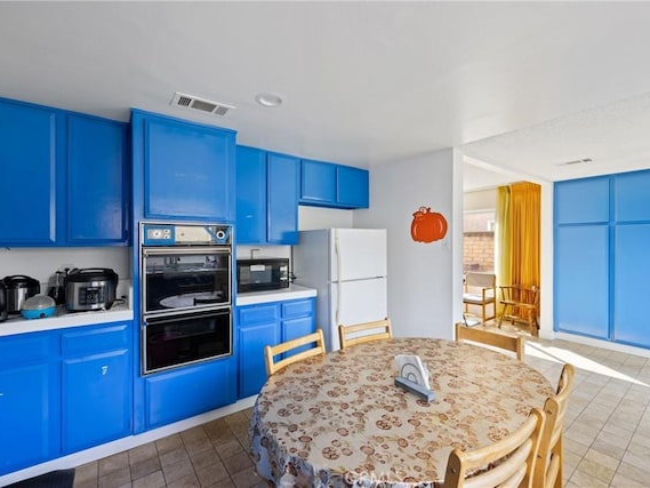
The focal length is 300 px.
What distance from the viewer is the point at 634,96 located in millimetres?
1913

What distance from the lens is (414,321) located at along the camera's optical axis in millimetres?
3337

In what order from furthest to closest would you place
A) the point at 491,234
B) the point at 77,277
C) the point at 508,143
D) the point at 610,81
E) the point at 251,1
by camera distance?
1. the point at 491,234
2. the point at 508,143
3. the point at 77,277
4. the point at 610,81
5. the point at 251,1

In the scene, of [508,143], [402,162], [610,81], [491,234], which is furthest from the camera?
[491,234]

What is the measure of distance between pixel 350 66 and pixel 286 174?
175 cm

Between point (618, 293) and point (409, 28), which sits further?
point (618, 293)

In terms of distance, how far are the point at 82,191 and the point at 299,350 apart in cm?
222

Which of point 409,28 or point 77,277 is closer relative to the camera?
point 409,28

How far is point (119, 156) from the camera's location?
2.36m

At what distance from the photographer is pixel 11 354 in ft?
5.94

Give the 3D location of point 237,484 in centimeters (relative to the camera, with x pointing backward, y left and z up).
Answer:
(-185, 53, -145)

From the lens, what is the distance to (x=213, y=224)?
8.19 feet

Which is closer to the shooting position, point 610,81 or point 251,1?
point 251,1

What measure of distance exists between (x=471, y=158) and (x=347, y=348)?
2.49 metres

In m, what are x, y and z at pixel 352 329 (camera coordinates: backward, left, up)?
(-2.06, -0.19, -0.58)

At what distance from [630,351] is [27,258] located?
6451 millimetres

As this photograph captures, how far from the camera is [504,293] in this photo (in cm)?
533

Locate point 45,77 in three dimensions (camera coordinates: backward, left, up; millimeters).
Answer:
(-1758, 1580, 944)

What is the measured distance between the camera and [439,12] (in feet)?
3.97

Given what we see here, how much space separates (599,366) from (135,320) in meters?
4.80

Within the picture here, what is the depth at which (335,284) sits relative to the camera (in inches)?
118

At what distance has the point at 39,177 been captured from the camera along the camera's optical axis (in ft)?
6.87

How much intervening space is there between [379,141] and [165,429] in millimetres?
2948
